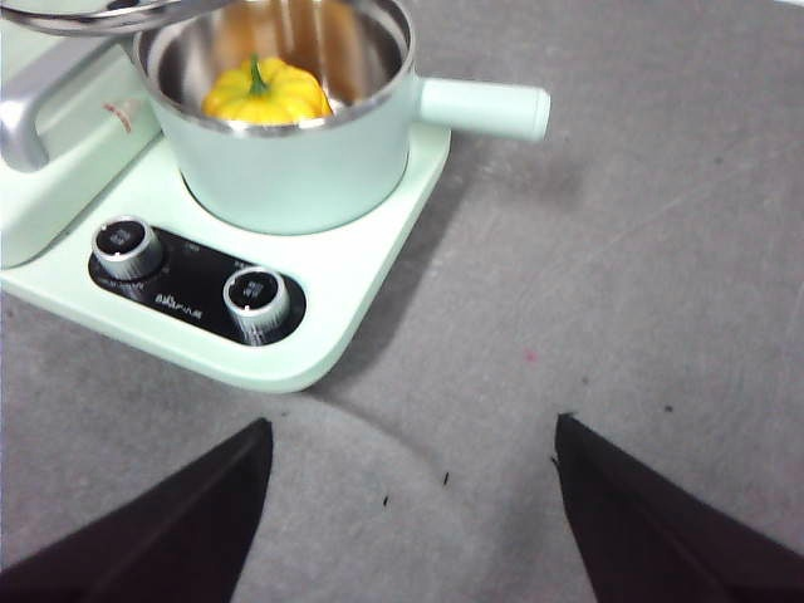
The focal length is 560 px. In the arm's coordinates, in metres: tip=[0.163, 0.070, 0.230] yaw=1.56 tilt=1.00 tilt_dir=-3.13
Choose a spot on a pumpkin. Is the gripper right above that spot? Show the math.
Pumpkin: pixel (266, 92)
Spot straight below the gripper: (420, 600)
Offset right in the picture ≈ -0.094 m
Offset up in the picture ≈ 0.256 m
Picture right, in the arm's axes = (cos(yaw), sin(yaw)) = (cos(1.56), sin(1.56)) = (0.011, 1.000)
Picture up, in the arm's axes = (-sin(yaw), cos(yaw)) = (-1.000, 0.011)
Move = offset right × picture right + offset up × picture up = -0.094 × (0.011, 1.000) + 0.256 × (-1.000, 0.011) = (-0.257, -0.091) m
New position = tip + move = (0.163, 0.070) + (-0.257, -0.091) = (-0.094, -0.021) m
Length of the move = √((-0.257)² + (-0.091)²) = 0.273 m
Lined up (within 0.02 m)? 0.273 ≥ 0.02, so no
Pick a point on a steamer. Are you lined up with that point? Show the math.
Steamer: pixel (303, 170)
Spot straight below the gripper: (420, 600)
Offset right in the picture ≈ -0.064 m
Offset up in the picture ≈ 0.188 m
Picture right, in the arm's axes = (cos(yaw), sin(yaw)) = (cos(1.56), sin(1.56)) = (0.011, 1.000)
Picture up, in the arm's axes = (-sin(yaw), cos(yaw)) = (-1.000, 0.011)
Move = offset right × picture right + offset up × picture up = -0.064 × (0.011, 1.000) + 0.188 × (-1.000, 0.011) = (-0.189, -0.062) m
New position = tip + move = (0.163, 0.070) + (-0.189, -0.062) = (-0.026, 0.008) m
Length of the move = √((-0.189)² + (-0.062)²) = 0.199 m
Lined up (within 0.02 m)? 0.199 ≥ 0.02, so no
